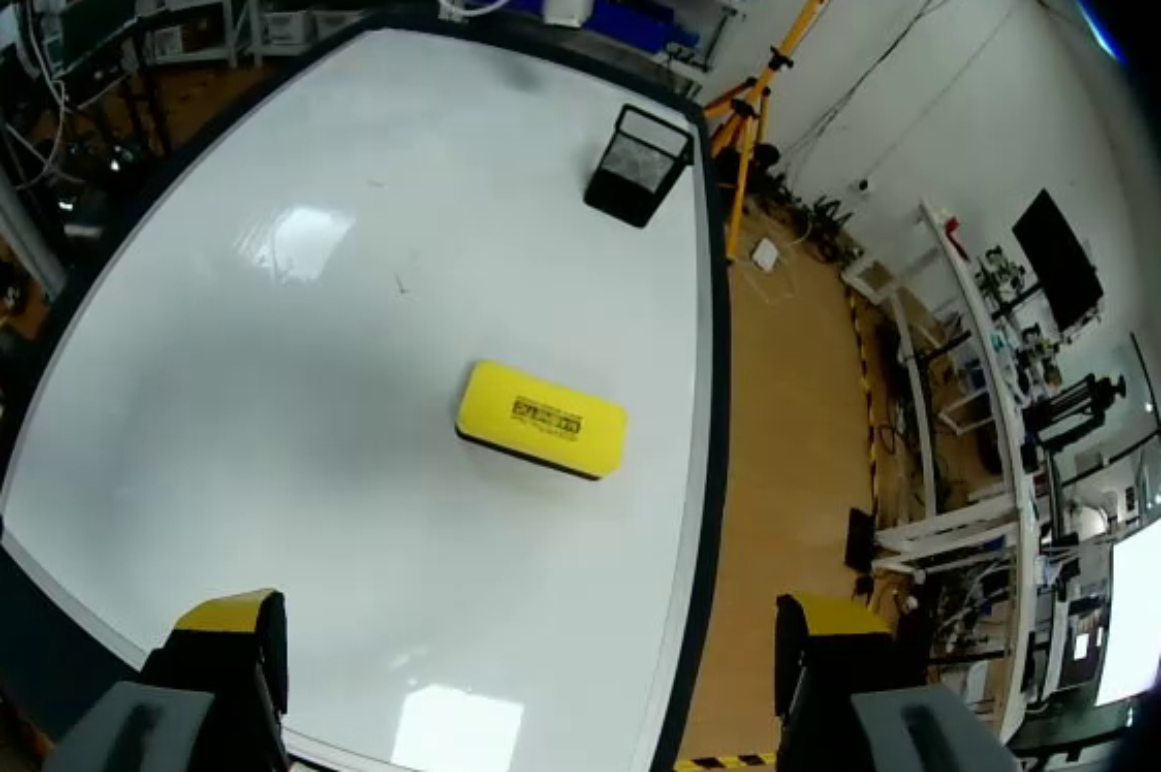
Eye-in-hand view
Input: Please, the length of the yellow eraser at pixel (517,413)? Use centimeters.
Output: 10.9 centimeters
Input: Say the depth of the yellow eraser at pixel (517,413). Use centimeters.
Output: 27.6 centimeters
